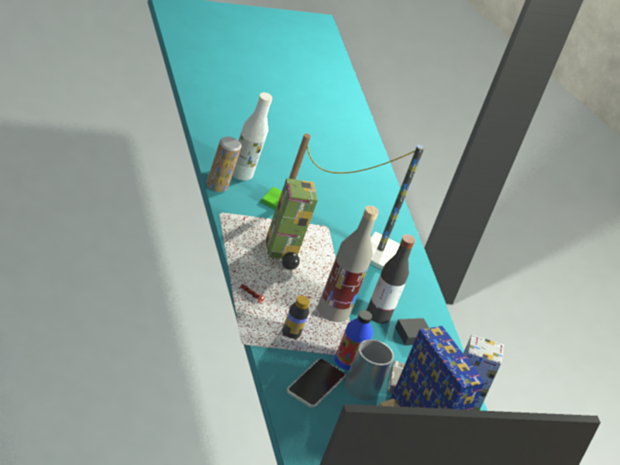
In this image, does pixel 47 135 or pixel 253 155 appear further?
pixel 47 135

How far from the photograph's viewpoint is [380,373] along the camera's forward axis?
443.0 cm

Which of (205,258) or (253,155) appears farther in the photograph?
(205,258)

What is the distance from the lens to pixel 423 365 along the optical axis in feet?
14.269

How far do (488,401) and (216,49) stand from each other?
139.1 cm

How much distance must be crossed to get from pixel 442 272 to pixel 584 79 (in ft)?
4.908

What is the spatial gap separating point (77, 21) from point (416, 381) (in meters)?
2.944

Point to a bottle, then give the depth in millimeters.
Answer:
(353, 339), 4484 millimeters

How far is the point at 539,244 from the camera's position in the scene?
6.696 meters

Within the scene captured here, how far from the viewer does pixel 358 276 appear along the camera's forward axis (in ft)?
15.005

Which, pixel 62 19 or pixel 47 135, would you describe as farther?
pixel 62 19

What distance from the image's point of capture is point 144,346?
578.2 cm

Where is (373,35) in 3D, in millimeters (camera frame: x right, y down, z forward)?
(230, -709, 7409)

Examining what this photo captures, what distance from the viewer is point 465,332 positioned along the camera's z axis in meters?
6.236

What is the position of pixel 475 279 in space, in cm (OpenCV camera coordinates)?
(51.8, 14.7, 645.4)

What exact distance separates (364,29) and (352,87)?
2.039 meters

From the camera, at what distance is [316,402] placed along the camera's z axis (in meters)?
4.413

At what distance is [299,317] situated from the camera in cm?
452.6
